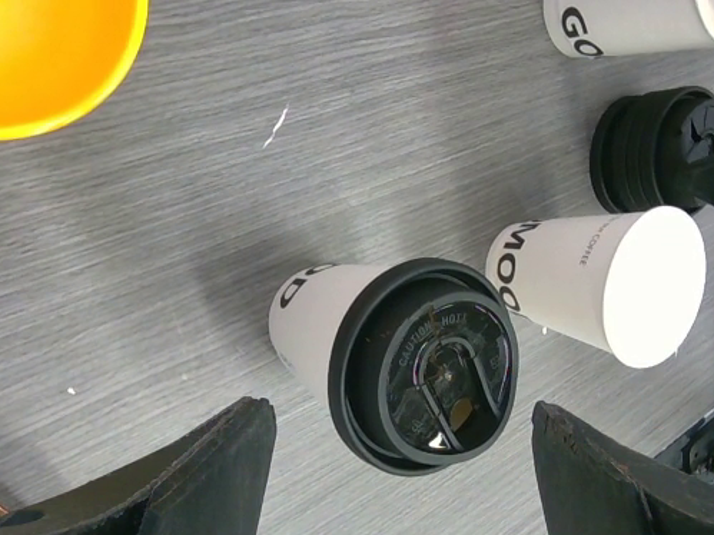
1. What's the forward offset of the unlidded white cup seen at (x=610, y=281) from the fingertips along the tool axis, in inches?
About 4.7 inches.
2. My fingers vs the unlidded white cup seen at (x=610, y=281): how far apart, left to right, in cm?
10.2 centimetres right.
